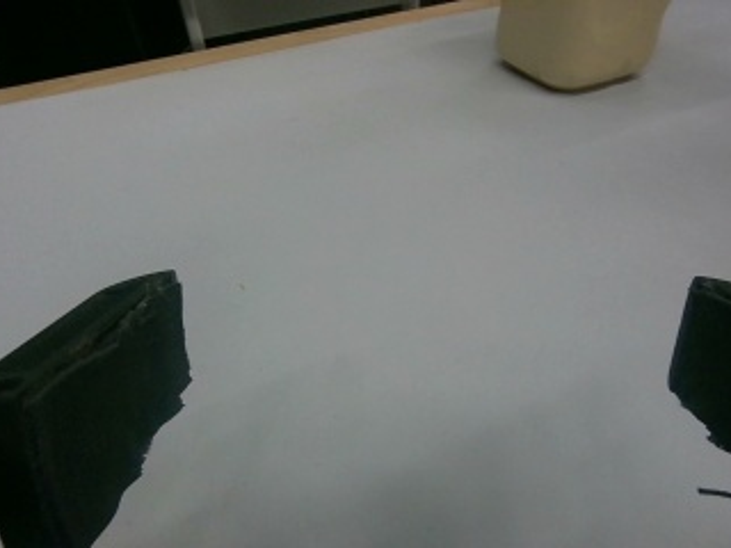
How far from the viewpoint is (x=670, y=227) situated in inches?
8.28

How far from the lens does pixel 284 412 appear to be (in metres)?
0.156

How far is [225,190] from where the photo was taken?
0.248 metres

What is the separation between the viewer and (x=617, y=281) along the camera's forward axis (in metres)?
0.188

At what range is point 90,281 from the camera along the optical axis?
0.204 m

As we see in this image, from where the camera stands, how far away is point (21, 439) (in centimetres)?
5.5

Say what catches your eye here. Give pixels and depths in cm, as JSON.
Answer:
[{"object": "cup", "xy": [581, 42], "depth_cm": 28.3}]

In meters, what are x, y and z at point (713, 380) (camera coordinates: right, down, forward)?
(0.060, 0.018, 0.082)

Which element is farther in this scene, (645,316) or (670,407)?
(645,316)

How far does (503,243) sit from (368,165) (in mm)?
87

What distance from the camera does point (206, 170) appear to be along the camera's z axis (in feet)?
0.865

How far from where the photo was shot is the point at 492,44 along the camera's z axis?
0.380 meters

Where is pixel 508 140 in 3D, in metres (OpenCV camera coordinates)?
(0.079, -0.074, 0.271)

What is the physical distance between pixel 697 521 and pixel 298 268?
153mm

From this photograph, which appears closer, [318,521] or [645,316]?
[318,521]

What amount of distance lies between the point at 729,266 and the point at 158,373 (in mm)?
211

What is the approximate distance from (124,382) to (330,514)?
8.3cm

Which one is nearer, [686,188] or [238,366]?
[238,366]
